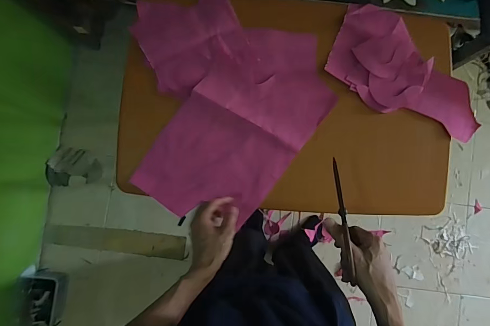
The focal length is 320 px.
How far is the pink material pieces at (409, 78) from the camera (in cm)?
74.6
